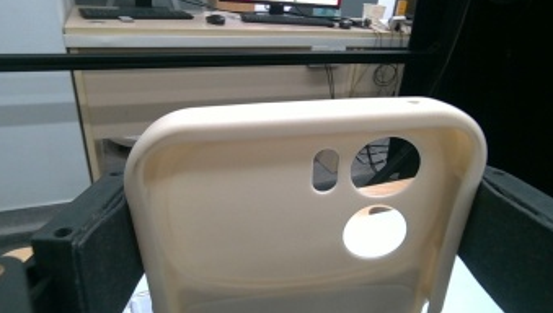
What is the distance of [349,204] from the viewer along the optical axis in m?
0.085

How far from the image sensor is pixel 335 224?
0.283 feet

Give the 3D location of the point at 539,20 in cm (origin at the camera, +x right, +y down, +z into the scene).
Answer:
(92.1, -47.8, 126.4)

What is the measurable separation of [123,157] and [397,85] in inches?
59.39

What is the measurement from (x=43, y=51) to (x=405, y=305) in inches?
53.79

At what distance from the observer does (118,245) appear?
7.3 cm

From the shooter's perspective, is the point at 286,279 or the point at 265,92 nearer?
the point at 286,279

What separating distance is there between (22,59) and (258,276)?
1.054 meters

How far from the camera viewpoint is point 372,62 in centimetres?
131.3

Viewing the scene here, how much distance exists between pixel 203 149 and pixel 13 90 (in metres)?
1.397

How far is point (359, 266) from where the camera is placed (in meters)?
0.092

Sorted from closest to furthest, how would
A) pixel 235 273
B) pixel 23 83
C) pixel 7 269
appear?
pixel 7 269
pixel 235 273
pixel 23 83

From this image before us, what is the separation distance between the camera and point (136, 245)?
8.1 centimetres

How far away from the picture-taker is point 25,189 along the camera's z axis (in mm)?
1309

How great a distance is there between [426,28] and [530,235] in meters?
1.546

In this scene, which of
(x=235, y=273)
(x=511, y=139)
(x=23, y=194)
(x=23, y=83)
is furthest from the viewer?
(x=511, y=139)

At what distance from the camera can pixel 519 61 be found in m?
1.353

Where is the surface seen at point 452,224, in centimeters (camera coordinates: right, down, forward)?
(4.2, 1.6, 8.6)

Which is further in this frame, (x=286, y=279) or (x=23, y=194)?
(x=23, y=194)

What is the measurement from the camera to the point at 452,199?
85mm

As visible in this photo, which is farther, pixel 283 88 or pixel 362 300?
pixel 283 88

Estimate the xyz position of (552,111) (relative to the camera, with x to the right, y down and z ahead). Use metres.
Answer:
(0.953, -0.155, 1.244)

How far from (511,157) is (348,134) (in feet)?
5.370
